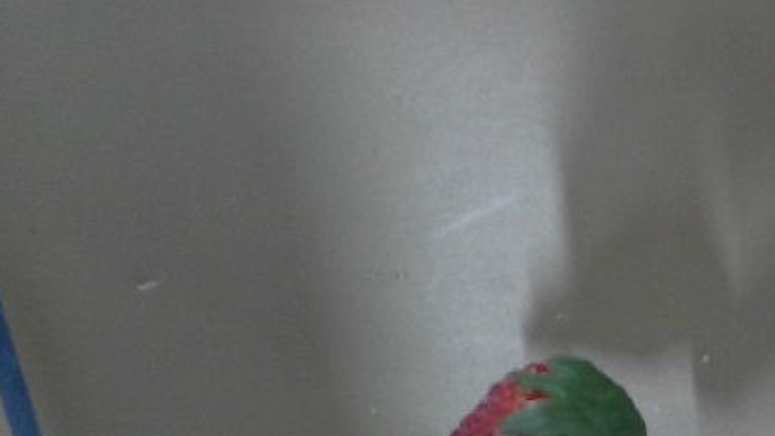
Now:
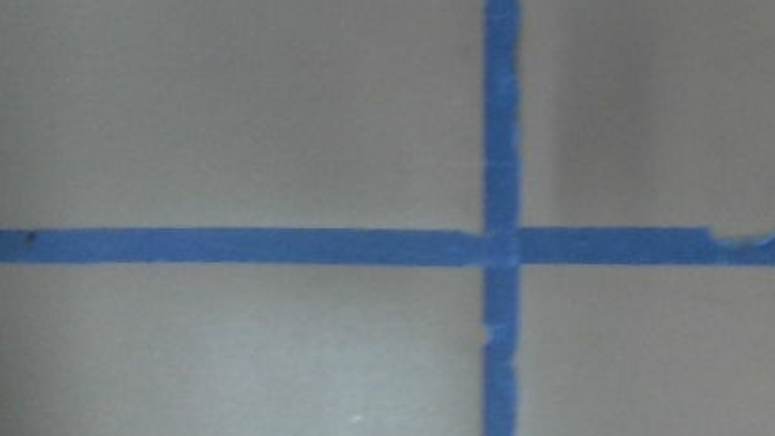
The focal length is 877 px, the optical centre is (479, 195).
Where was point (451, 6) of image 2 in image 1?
out of view
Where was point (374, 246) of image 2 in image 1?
out of view
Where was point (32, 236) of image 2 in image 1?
out of view
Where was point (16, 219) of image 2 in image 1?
out of view
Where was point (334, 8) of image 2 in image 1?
out of view
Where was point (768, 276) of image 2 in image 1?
out of view
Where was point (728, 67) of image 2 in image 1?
out of view
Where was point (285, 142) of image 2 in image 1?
out of view
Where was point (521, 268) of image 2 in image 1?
out of view
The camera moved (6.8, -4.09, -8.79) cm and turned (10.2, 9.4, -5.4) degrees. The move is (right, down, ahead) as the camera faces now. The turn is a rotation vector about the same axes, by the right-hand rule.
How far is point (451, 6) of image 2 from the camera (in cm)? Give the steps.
Match in image 1: out of view, so can't triangulate
Depth ≈ 22.6 cm
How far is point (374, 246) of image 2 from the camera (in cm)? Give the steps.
Match in image 1: out of view, so can't triangulate
Depth ≈ 23.7 cm
